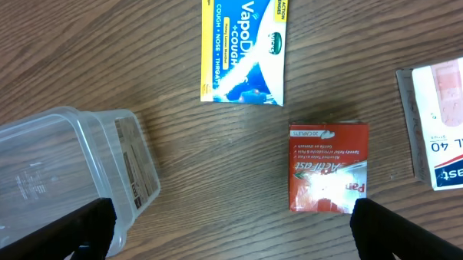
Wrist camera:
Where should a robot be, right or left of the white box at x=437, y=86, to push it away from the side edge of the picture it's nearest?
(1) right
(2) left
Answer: 1
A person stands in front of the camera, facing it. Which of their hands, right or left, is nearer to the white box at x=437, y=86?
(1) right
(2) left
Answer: 2
